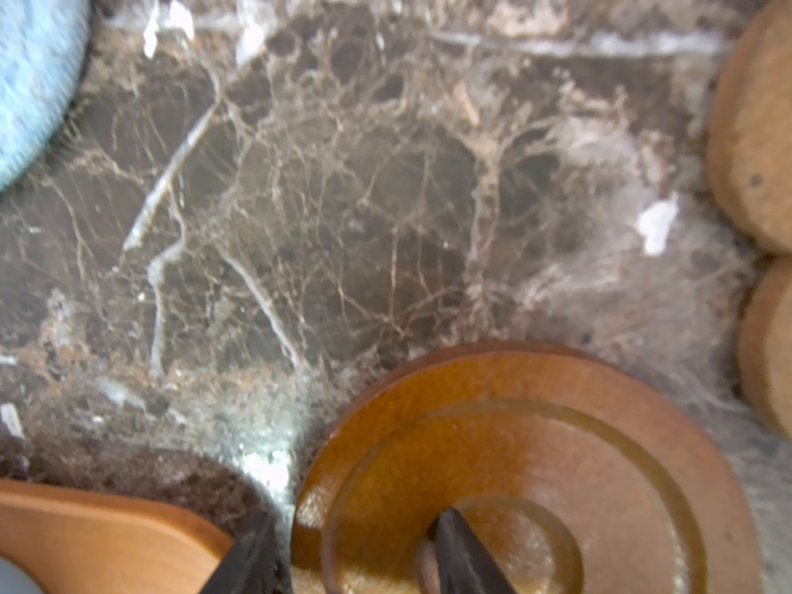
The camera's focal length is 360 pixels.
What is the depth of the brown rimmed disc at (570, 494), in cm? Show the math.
Actual size ≈ 9.8 cm
Edges: (298, 494), (743, 494)
Size in pixels = 743 - 298 = 445 px
Depth = focal length · actual size / size in pixels = 360 · 9.8 / 445 = 7.9 cm
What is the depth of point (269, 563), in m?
0.088
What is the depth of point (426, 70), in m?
0.083
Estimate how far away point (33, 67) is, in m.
0.091
